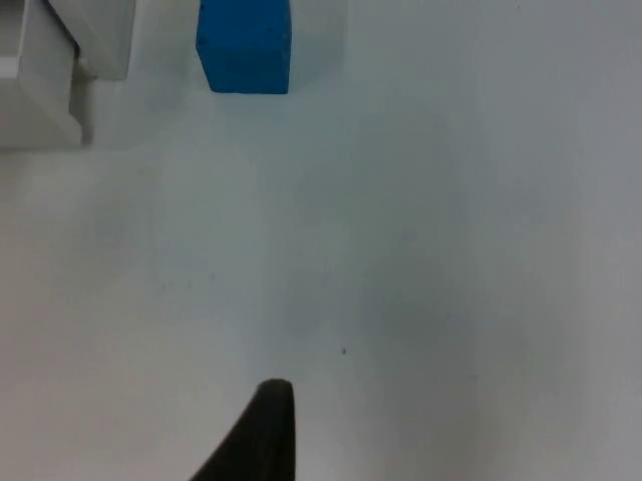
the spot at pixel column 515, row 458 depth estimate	33.2cm
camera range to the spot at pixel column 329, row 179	38.3cm
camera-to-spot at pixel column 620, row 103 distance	39.3cm
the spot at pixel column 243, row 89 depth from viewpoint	39.6cm
